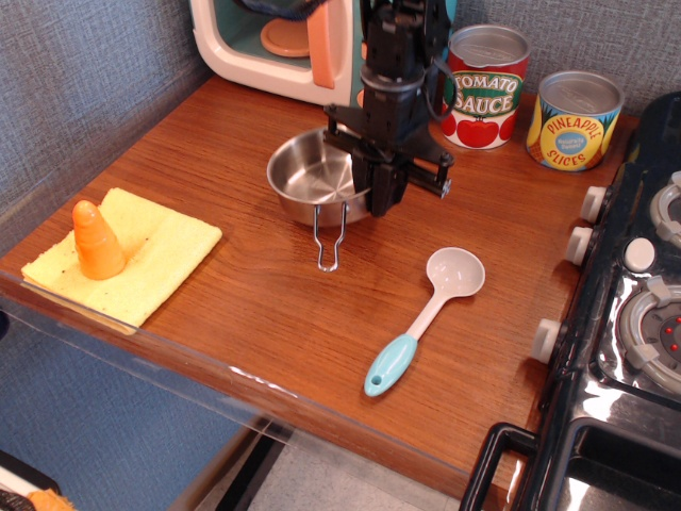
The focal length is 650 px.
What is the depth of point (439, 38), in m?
0.389
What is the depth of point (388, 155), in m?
0.445
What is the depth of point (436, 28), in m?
0.377
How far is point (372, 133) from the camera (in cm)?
42.7
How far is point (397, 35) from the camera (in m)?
0.374
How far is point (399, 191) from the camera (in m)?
0.470
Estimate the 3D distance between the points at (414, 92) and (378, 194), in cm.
7.7
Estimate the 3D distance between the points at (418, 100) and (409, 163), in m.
0.043
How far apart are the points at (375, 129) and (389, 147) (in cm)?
1.5
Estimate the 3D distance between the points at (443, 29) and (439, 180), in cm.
9.4
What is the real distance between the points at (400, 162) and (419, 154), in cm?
2.0
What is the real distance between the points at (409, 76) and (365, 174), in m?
0.084
